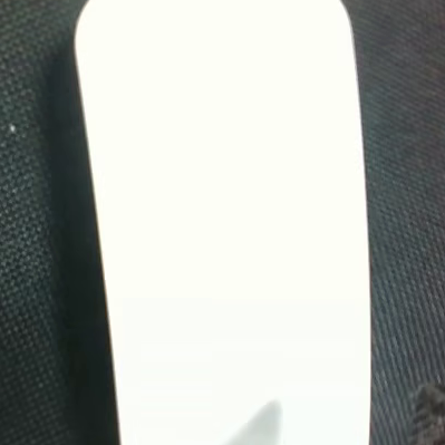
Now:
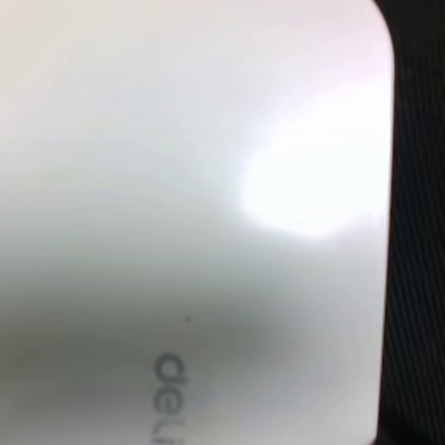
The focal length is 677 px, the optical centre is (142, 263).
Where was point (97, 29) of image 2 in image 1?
out of view
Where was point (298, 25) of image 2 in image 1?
out of view
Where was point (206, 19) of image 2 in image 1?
out of view
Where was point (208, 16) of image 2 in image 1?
out of view
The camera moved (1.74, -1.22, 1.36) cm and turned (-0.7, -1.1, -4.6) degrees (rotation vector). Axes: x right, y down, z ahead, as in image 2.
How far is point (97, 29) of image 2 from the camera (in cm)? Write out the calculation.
In image 1: out of view, so can't triangulate
Depth ~ 8.7 cm
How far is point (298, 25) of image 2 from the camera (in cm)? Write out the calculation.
In image 1: out of view, so can't triangulate
Depth ~ 8.7 cm
